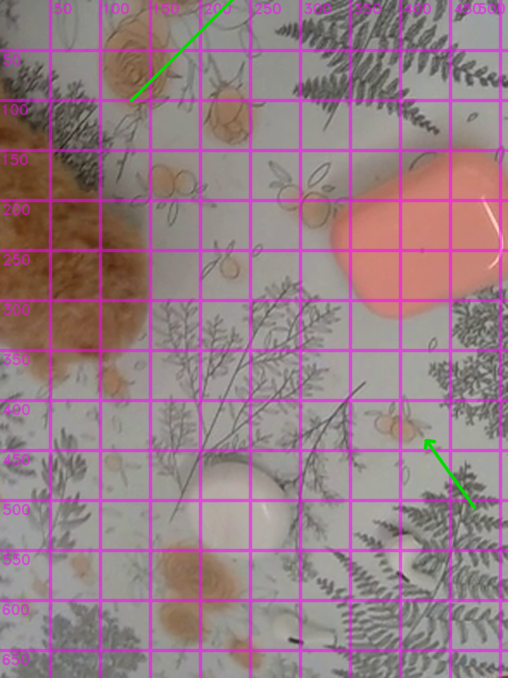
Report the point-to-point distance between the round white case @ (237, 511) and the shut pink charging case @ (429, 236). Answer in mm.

It comes to 151 mm.

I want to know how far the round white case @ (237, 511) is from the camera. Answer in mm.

Roughly 299 mm.

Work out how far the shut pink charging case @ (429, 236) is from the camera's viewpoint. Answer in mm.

Close to 214 mm.

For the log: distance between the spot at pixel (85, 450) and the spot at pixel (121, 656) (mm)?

Around 160 mm, point to point.

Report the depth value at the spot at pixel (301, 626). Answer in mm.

Maybe 343 mm.

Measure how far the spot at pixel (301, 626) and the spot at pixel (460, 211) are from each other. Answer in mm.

Roughly 232 mm.

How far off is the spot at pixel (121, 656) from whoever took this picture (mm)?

The depth is 422 mm.

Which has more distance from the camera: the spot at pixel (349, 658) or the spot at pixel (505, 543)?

The spot at pixel (349, 658).

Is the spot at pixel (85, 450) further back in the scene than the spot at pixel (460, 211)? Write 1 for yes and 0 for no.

1

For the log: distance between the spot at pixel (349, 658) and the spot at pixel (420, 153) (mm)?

My estimate is 256 mm.

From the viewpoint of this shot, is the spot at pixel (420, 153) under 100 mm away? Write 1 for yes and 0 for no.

0

